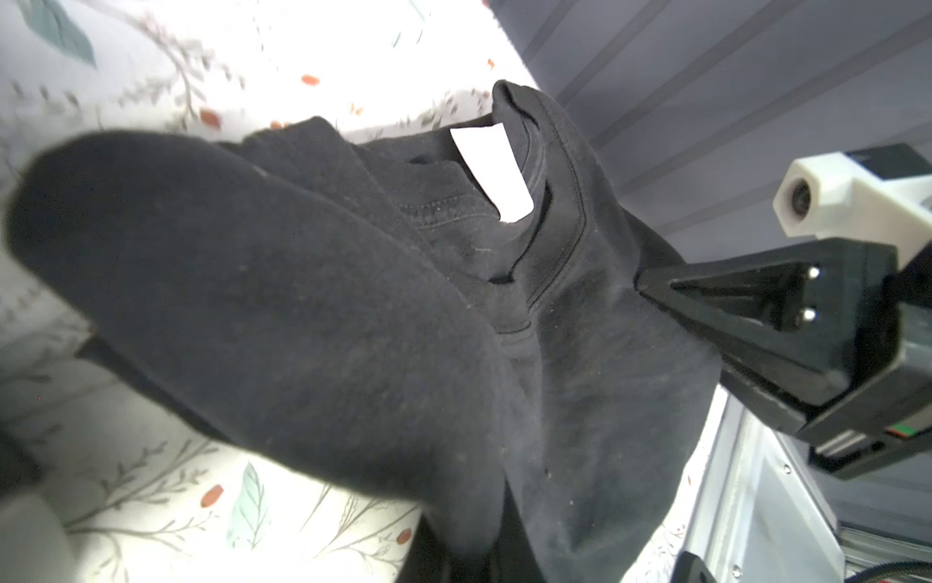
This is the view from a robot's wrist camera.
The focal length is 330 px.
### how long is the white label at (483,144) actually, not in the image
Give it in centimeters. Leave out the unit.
5.4

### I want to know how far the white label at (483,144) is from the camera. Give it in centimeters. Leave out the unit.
18.0

